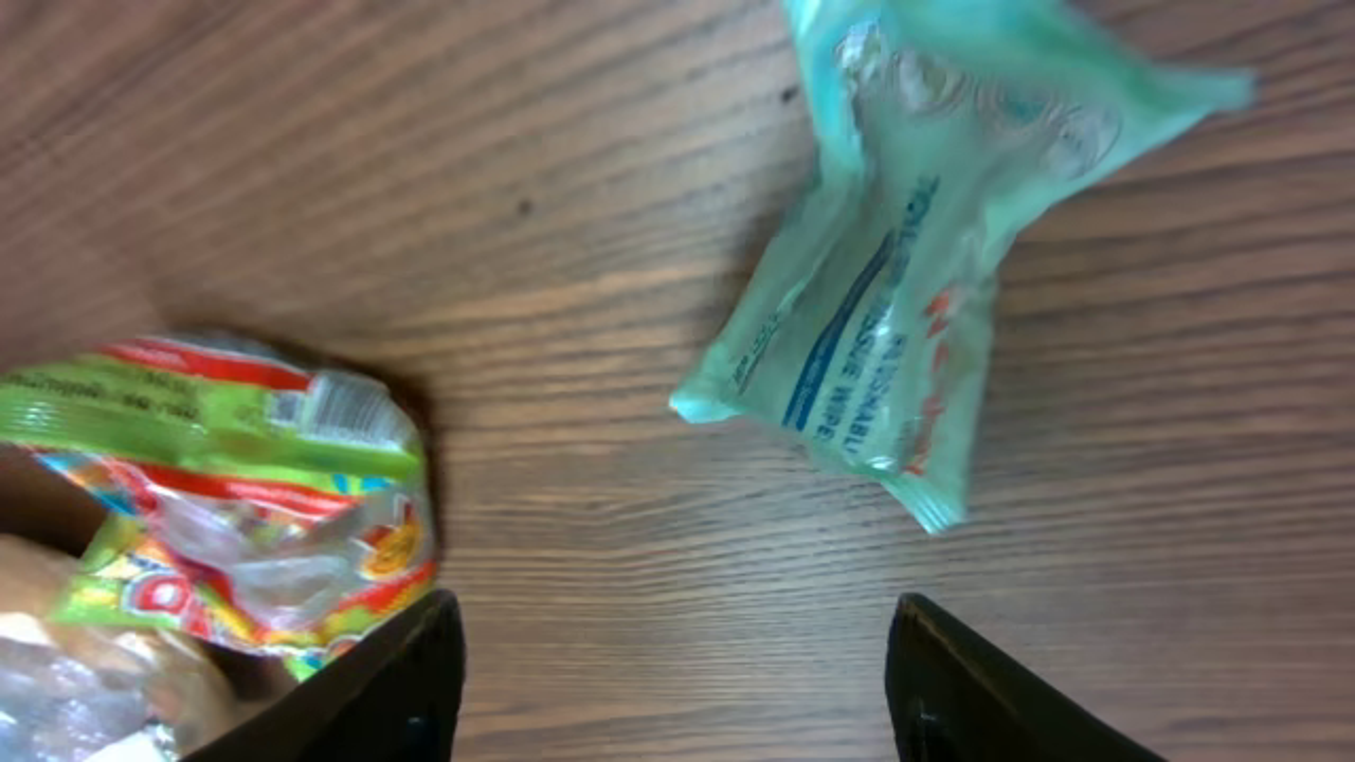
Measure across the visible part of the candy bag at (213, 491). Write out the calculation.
Real size ≈ 10.4 cm
Endpoints: (181, 629), (249, 342)
Size in the image = √((249 − 181)² + (629 − 342)²) = 295 px
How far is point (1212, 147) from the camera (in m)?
0.15
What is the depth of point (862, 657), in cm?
22.7
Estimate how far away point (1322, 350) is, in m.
0.16
